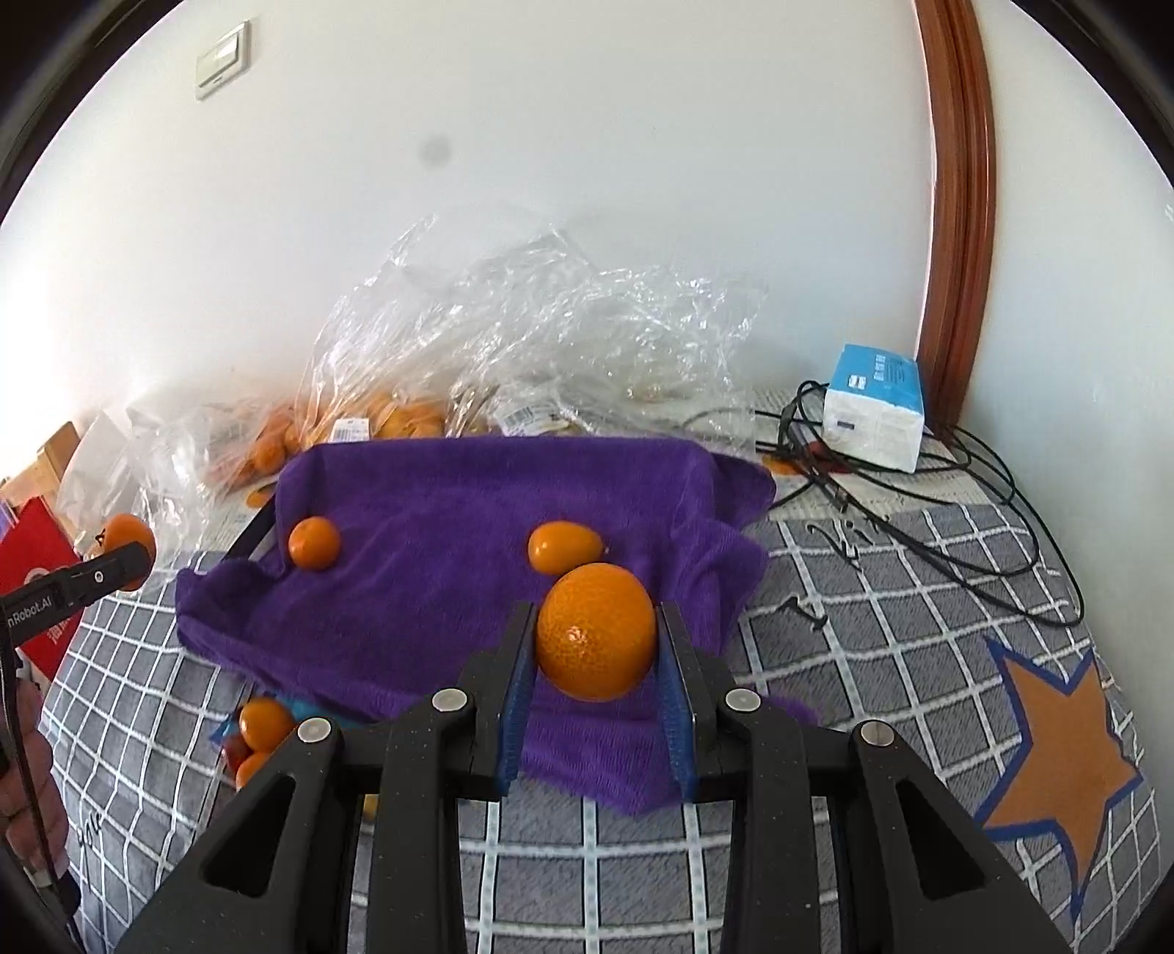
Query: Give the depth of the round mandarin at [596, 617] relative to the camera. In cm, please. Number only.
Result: 10.3
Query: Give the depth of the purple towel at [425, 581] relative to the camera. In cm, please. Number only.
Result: 26.5
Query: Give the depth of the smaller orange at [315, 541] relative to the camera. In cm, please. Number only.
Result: 26.6
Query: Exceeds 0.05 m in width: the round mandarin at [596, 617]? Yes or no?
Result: No.
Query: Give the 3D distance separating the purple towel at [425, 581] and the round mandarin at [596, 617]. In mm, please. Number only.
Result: 195
